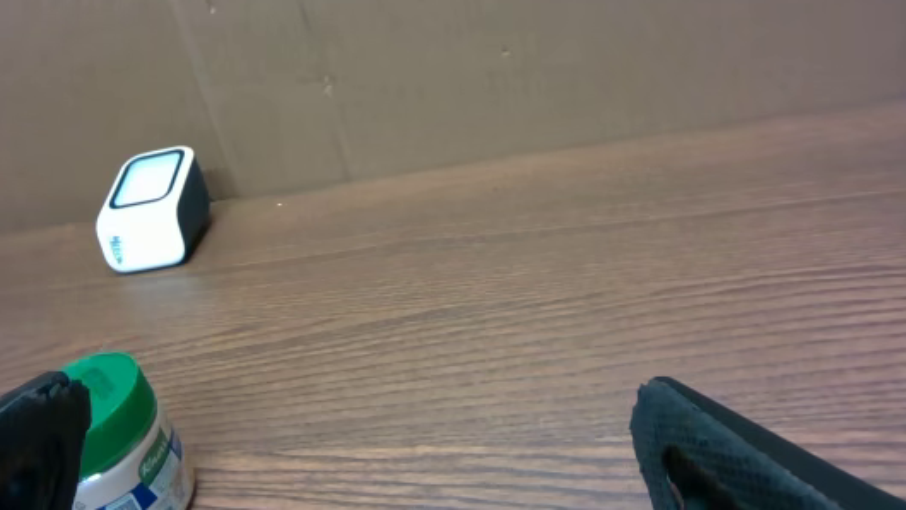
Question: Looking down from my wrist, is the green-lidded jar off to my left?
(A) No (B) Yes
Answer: (B)

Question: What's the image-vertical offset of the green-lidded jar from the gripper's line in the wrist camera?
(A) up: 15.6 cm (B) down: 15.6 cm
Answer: (B)

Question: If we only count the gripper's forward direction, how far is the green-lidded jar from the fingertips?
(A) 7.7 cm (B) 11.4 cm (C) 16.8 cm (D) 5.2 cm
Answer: (B)

